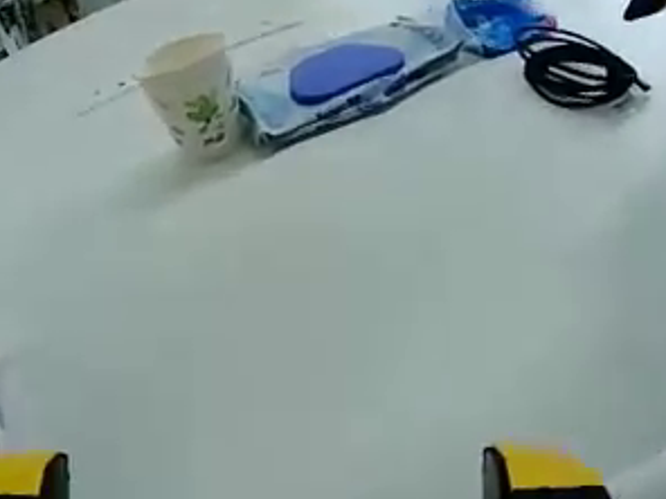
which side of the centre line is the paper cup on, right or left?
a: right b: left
b

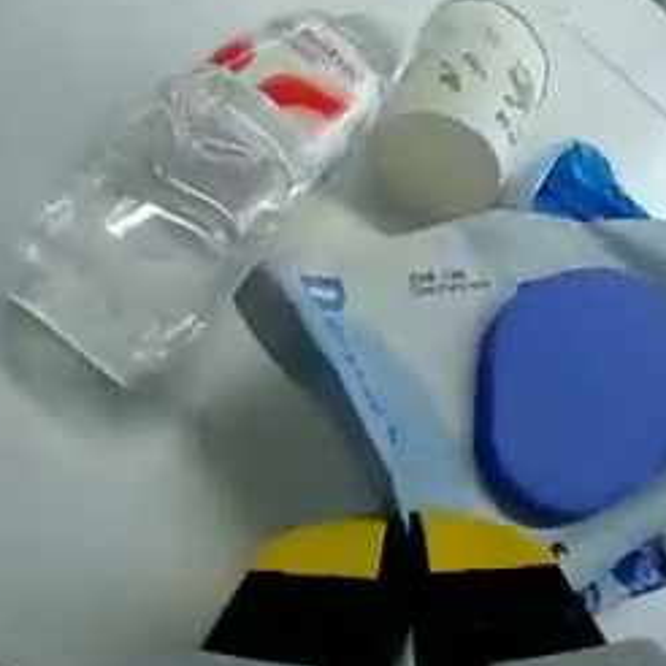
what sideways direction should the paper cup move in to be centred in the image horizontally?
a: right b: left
b

